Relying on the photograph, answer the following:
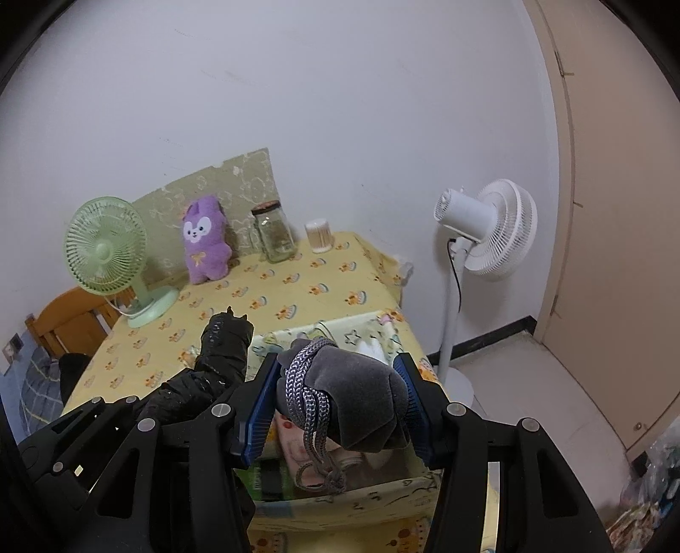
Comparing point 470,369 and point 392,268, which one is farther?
point 470,369

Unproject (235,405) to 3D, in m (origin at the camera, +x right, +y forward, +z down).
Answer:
(-0.036, 0.080, 0.039)

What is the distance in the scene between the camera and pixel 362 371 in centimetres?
8.1

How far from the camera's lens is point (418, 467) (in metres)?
0.150

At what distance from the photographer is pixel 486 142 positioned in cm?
63.9

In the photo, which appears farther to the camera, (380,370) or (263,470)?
(263,470)

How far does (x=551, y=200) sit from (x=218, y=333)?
120.9 centimetres

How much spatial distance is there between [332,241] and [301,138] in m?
0.288

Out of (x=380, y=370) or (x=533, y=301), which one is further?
(x=533, y=301)

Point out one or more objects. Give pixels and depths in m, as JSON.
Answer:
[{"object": "grey pouch", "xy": [361, 402], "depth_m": 0.077}]

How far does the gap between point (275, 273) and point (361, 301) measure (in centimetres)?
24.1

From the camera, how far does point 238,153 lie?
22.83 inches

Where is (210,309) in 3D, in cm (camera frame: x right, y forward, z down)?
(-26.2, 49.4, 3.4)

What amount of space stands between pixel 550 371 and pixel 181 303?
4.781 feet

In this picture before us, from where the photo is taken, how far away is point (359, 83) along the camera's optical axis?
0.527 metres

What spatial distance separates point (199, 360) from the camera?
0.128 metres

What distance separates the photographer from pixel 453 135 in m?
0.625

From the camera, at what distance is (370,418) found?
0.247 ft
